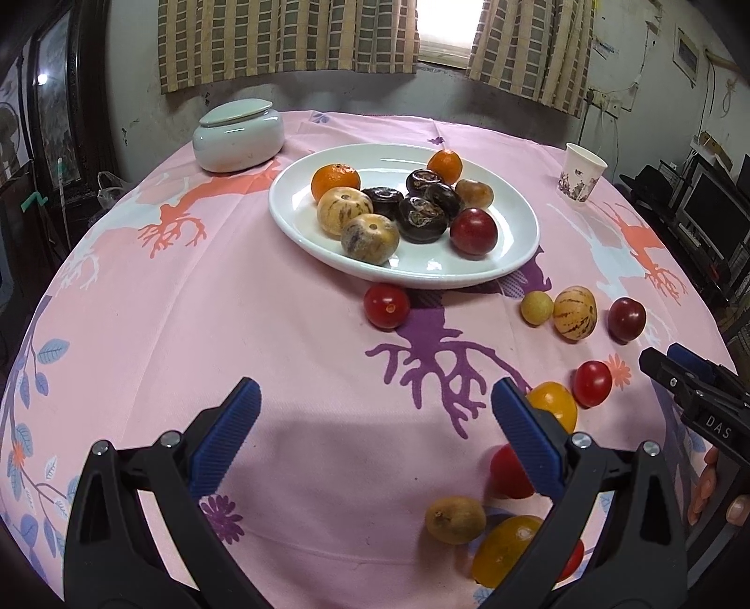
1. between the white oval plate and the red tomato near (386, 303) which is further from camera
the white oval plate
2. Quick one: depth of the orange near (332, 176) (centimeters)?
24.1 cm
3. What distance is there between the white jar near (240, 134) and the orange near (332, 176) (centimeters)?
17.4 cm
